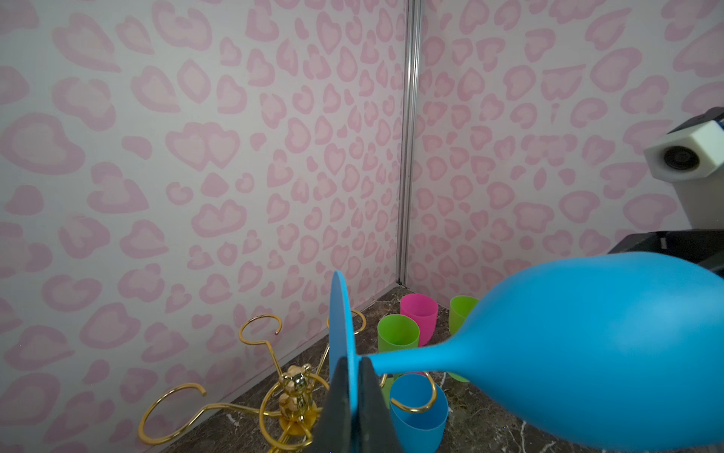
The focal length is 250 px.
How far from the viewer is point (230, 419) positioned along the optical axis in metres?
0.516

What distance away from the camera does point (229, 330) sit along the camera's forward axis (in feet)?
1.833

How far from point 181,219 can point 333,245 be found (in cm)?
37.7

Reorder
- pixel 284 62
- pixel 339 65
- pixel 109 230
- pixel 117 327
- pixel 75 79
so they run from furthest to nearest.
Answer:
pixel 339 65, pixel 284 62, pixel 117 327, pixel 109 230, pixel 75 79

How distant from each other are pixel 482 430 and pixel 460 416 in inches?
1.61

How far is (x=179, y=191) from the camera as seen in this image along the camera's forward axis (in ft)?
1.467

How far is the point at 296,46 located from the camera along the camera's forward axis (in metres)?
0.545

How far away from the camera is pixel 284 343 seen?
0.673 m

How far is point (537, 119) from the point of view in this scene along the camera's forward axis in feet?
2.022

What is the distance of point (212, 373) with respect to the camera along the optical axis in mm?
549

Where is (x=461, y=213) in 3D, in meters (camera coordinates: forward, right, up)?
(0.799, 0.346, 0.038)

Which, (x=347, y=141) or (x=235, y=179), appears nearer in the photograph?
(x=235, y=179)

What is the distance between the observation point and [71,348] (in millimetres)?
384

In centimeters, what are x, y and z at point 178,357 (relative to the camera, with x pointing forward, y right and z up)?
(49.4, -33.9, -23.8)

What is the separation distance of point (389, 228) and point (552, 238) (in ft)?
1.513

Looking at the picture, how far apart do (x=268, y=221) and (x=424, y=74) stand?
2.049 ft

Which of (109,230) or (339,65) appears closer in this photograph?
(109,230)
